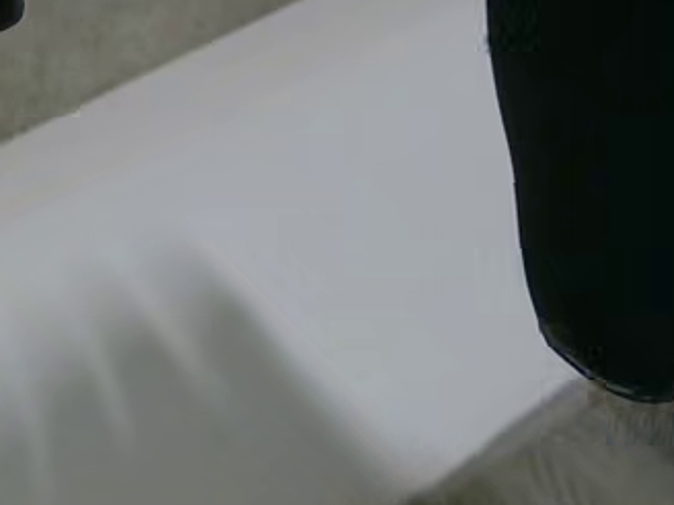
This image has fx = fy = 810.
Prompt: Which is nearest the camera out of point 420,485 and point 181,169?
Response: Point 420,485 is closer to the camera.

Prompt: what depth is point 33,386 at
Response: Somewhere near 23.0 cm.

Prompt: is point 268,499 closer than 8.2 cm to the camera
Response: No

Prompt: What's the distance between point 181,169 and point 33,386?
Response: 14.0 cm or so.

